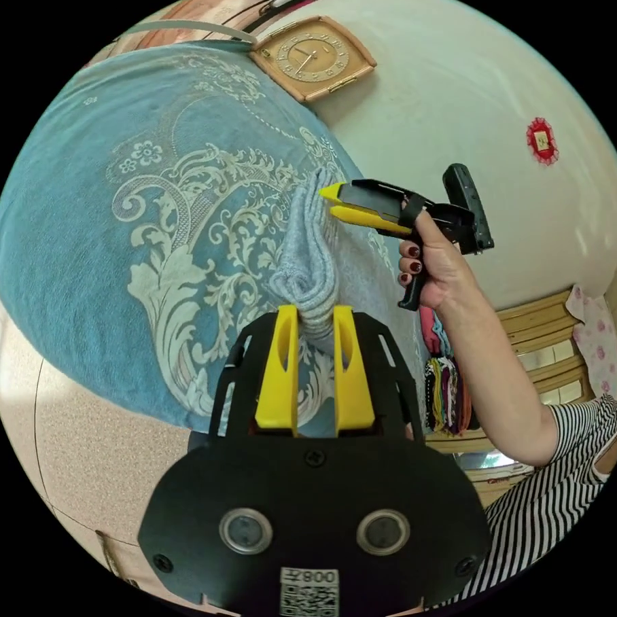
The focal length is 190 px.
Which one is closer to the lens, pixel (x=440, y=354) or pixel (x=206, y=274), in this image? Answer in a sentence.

The nearer to the camera, of pixel (x=440, y=354) and pixel (x=206, y=274), is pixel (x=206, y=274).

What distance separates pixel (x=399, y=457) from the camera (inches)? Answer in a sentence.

Seen from the camera, pixel (x=399, y=457) lies at a depth of 1.7 in.

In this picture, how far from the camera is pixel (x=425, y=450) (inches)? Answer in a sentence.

The image puts pixel (x=425, y=450) at a depth of 1.7 in.

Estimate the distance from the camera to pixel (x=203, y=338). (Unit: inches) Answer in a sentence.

Judging by eye, pixel (x=203, y=338) is 5.9 in from the camera.

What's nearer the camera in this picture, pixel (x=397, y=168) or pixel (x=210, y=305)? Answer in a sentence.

Weighing pixel (x=397, y=168) against pixel (x=210, y=305) for camera distance, the nearer is pixel (x=210, y=305).

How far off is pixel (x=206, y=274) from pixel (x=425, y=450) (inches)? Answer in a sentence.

Between pixel (x=425, y=450) and pixel (x=206, y=274), the distance is 7.8 in.

